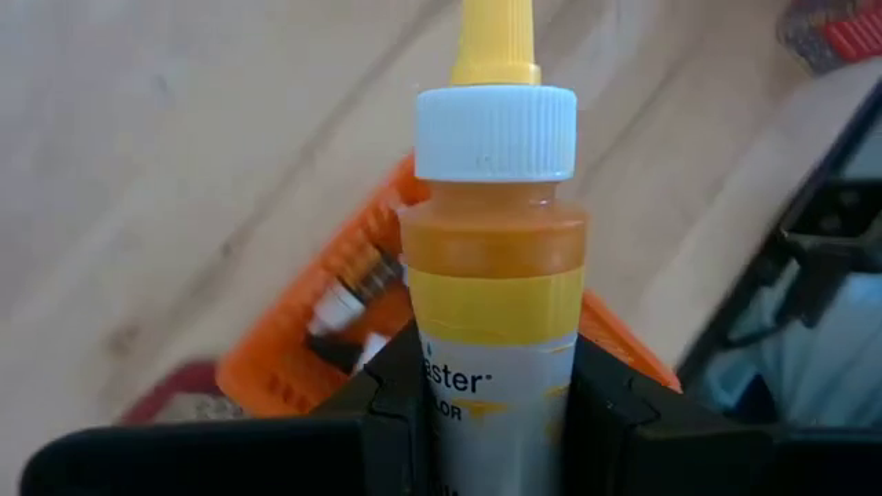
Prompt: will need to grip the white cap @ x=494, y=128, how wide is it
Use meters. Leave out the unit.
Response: 0.014

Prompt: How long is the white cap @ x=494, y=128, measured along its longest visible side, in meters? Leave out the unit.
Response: 0.025

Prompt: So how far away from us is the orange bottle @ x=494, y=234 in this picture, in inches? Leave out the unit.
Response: 2.5

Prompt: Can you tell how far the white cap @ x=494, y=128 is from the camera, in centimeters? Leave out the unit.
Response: 6.5

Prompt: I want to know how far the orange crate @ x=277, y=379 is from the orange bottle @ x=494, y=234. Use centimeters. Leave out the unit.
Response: 13.2

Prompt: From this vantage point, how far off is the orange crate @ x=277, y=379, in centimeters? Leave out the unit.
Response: 16.5

